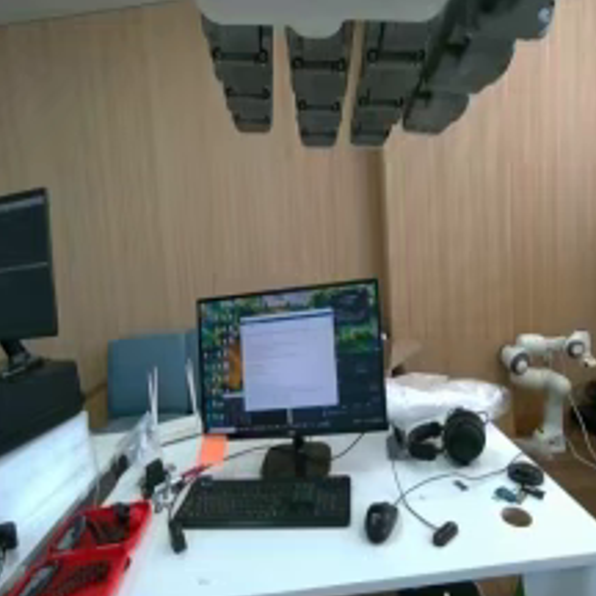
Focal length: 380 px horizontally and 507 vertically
distance camera the spot at (x=78, y=92)
I need it in feet. Use a full sentence. Along the camera's viewing axis, the spot at (x=78, y=92) is 8.7 ft out.
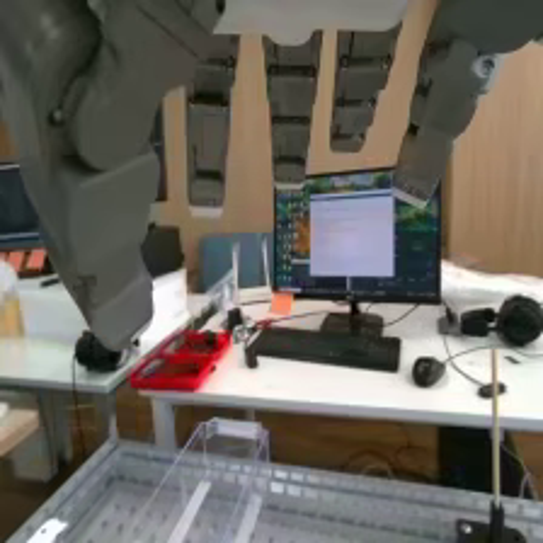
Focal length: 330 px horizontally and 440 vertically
distance camera the spot at (x=381, y=359)
I need it in feet. Use a full sentence. Along the camera's viewing axis, the spot at (x=381, y=359) is 2.9 ft out.
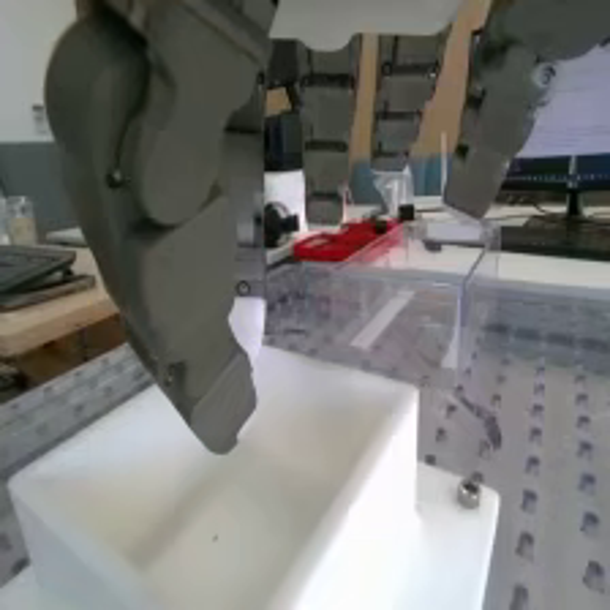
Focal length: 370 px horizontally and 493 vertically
distance camera the spot at (x=442, y=426)
I need it in feet. Use a full sentence. Along the camera's viewing axis, the spot at (x=442, y=426) is 0.8 ft out.
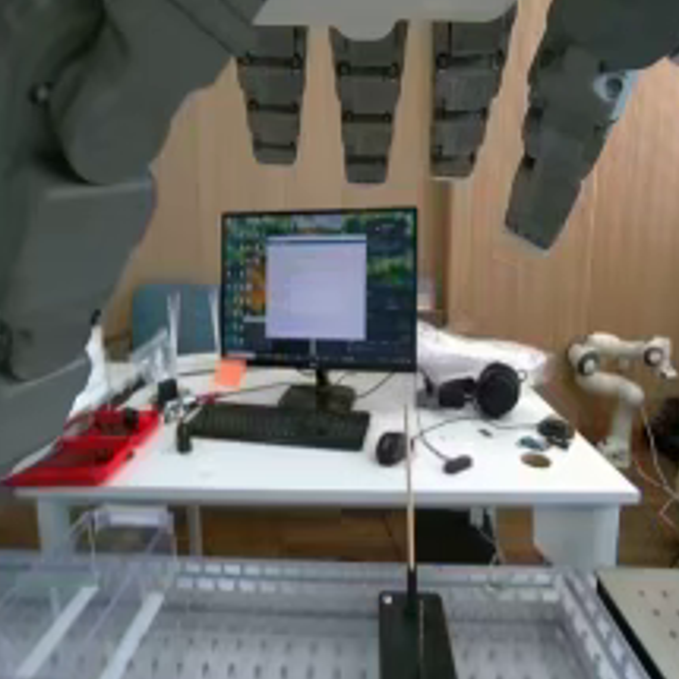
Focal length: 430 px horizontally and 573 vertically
distance camera the spot at (x=203, y=96)
I need it in feet. Use a full sentence. Along the camera's viewing axis, the spot at (x=203, y=96) is 9.0 ft out.
